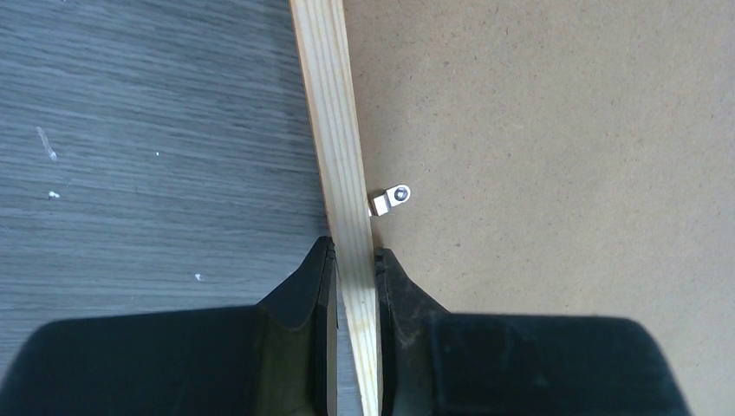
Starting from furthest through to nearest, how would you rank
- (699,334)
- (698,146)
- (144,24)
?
(699,334), (698,146), (144,24)

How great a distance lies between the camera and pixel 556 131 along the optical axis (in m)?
0.152

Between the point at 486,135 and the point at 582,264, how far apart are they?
0.090m

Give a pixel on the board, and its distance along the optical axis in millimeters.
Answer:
[555, 172], 160 millimeters

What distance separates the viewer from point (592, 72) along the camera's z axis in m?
0.145

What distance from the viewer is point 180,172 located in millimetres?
133

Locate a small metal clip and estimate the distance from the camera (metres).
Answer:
[392,199], 0.151 metres

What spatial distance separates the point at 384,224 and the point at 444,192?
2.8 centimetres

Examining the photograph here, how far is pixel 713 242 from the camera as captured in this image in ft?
0.633

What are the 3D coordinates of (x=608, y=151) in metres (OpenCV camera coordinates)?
(0.105, -0.025, 0.161)

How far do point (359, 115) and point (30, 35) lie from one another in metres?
0.101

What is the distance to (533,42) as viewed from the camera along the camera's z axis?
136 millimetres

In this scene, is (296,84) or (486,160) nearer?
(296,84)

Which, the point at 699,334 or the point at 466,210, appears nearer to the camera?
the point at 466,210

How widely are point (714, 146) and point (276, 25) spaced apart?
0.197 m

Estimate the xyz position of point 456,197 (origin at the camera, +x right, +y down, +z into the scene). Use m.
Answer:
(0.037, -0.005, 0.156)

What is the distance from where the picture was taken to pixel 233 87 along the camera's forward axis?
4.94 inches

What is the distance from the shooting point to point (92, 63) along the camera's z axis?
114 mm

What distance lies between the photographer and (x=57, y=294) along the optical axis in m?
0.141
